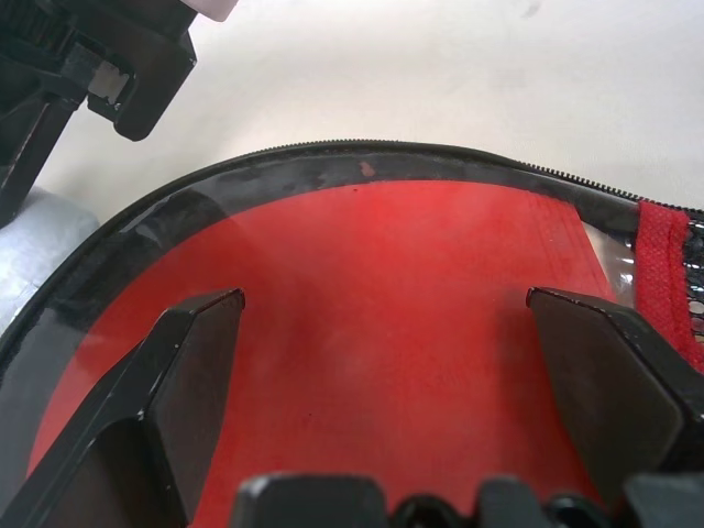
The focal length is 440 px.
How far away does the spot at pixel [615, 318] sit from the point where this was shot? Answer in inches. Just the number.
2.8

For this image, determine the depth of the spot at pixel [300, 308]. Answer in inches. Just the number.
4.4

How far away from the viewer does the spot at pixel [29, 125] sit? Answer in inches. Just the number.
4.6

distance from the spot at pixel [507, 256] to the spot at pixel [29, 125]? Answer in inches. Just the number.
5.3

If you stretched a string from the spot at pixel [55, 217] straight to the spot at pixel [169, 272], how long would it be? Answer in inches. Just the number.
2.1

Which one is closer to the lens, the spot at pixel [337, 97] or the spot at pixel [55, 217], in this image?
spot at pixel [55, 217]

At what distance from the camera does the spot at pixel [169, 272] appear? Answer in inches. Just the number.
4.9

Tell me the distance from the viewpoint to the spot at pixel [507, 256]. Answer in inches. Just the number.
4.5

